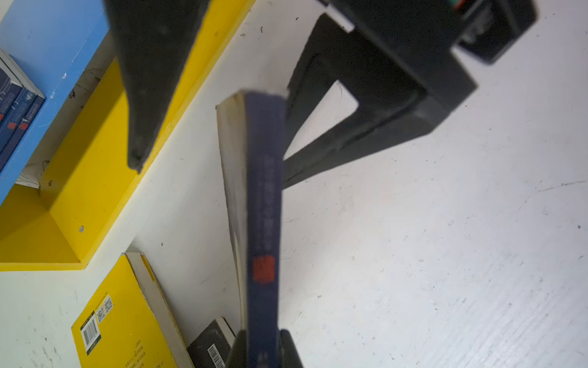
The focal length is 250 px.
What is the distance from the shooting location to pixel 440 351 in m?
0.22

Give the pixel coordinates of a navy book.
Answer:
[262, 195]

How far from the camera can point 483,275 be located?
229 mm

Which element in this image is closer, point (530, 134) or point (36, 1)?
point (530, 134)

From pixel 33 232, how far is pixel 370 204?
45.5 centimetres

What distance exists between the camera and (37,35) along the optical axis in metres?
0.26

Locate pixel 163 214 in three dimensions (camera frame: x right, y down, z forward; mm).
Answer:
(-183, 39, 333)

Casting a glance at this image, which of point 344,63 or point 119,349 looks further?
point 119,349

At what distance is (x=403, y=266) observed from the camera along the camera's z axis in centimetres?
24.4

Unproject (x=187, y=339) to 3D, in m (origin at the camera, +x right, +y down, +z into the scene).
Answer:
(-0.128, 0.173, 0.281)

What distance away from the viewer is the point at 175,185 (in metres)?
0.34

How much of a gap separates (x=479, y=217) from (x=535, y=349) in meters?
0.10

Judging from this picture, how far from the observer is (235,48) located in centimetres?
36.8

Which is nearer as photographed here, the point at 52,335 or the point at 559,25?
the point at 559,25

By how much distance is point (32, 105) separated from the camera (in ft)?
0.72

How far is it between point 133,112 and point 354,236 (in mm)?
232

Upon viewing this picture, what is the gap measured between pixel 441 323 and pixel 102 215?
0.43 metres

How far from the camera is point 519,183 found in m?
0.24
